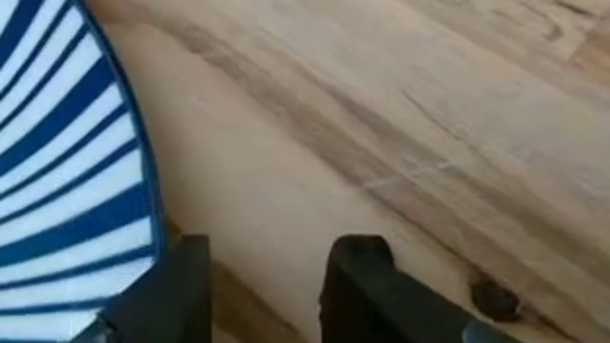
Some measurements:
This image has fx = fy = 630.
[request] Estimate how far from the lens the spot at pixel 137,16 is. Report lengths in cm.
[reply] 12.6
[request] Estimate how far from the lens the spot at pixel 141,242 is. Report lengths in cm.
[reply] 11.0
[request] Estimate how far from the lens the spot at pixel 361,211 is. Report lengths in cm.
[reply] 11.1
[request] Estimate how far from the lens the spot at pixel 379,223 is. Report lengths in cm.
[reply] 11.0
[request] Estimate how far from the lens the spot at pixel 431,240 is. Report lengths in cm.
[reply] 10.8
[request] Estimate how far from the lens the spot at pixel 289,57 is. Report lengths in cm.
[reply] 11.7
